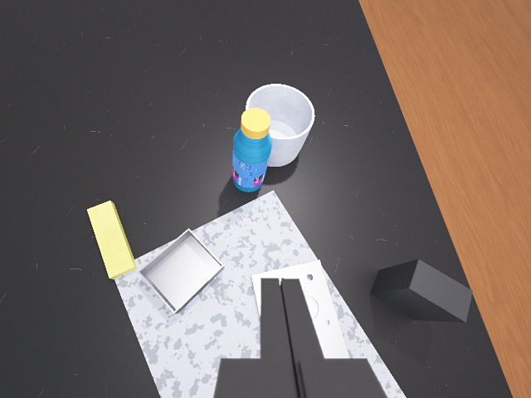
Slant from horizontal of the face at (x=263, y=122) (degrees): 0
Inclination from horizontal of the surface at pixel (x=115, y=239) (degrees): 0
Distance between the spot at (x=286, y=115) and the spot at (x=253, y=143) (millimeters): 158
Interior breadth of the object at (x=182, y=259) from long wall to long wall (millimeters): 60
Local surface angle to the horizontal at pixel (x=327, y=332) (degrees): 0
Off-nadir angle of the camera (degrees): 24
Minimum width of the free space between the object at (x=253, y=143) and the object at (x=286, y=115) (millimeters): 6
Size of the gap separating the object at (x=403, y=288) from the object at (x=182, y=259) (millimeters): 191
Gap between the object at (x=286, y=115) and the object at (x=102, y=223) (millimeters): 197
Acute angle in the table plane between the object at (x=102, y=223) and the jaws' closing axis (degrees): 62
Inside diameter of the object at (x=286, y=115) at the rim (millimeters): 86
